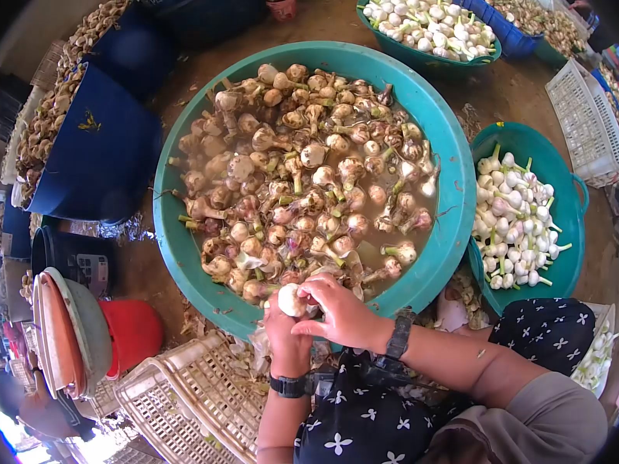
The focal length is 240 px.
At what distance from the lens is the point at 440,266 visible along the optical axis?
398mm

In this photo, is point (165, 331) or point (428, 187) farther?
point (165, 331)

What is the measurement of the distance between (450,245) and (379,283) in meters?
0.17

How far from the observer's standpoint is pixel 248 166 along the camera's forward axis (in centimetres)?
50.5

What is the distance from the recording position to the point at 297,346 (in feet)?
1.05

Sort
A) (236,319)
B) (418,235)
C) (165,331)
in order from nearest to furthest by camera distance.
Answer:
(236,319)
(418,235)
(165,331)

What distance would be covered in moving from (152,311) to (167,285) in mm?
114

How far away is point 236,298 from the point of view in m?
0.51

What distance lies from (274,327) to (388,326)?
0.17 metres

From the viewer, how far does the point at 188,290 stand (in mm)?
459

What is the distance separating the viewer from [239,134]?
52.6 cm

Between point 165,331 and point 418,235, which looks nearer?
point 418,235

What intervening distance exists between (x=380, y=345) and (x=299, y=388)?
0.448 feet

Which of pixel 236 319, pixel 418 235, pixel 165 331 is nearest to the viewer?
pixel 236 319

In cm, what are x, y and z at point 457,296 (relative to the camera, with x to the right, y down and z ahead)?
(38.5, 16.7, 51.7)

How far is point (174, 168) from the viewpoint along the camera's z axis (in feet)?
1.79

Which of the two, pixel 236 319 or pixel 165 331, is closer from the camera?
pixel 236 319

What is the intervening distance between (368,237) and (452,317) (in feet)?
1.01

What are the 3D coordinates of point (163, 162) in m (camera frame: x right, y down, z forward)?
(-0.377, -0.182, 0.513)

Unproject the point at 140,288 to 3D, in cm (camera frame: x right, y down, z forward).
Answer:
(-66.7, 22.3, 74.3)

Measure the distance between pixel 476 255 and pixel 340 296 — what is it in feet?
1.00

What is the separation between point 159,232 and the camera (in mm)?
491

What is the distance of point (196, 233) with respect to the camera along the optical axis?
1.837ft
